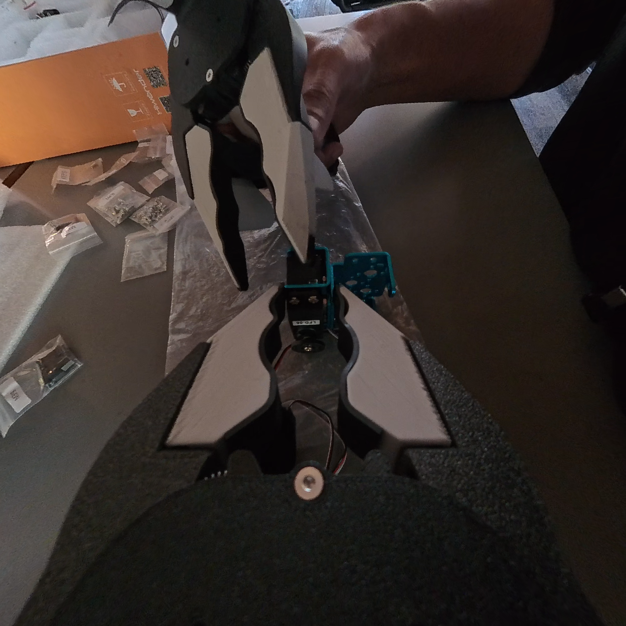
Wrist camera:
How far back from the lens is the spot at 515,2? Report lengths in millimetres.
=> ~224 mm
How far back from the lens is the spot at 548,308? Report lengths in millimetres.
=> ~180 mm
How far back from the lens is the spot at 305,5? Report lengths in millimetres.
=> ~2569 mm
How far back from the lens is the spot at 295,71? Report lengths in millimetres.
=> ~119 mm
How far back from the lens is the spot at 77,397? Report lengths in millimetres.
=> ~184 mm
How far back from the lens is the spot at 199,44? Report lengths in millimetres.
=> ~144 mm
